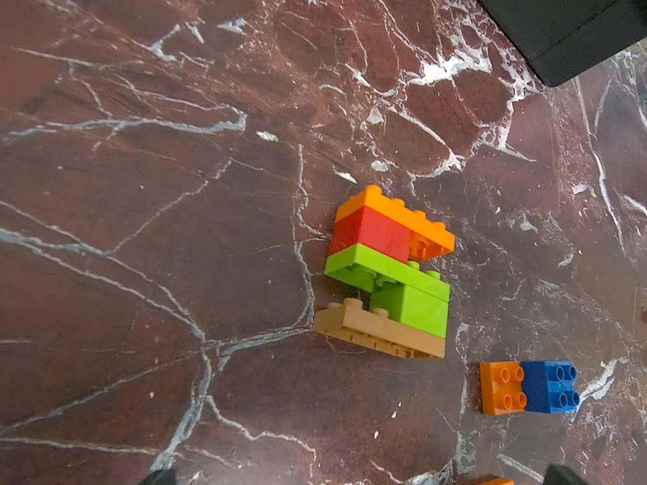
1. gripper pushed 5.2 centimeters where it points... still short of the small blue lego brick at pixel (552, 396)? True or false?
True
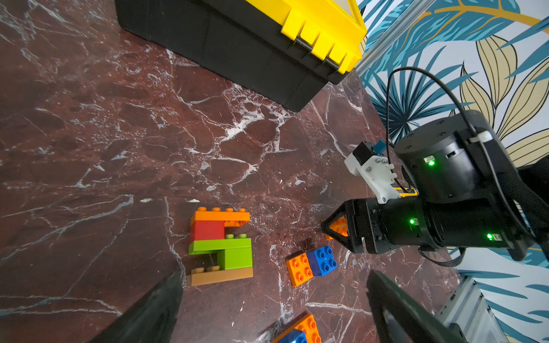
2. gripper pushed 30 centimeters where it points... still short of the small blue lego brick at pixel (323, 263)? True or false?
False
